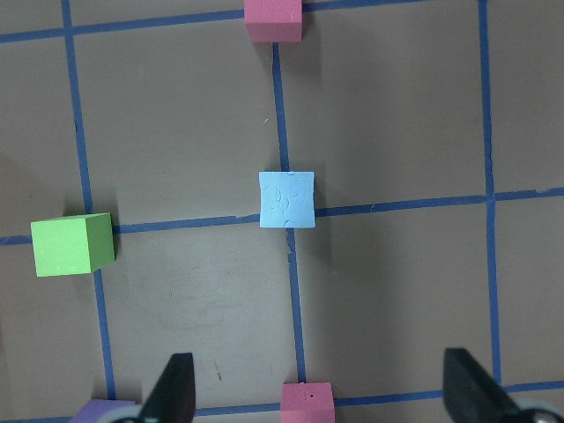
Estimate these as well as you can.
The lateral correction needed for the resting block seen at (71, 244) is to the left.
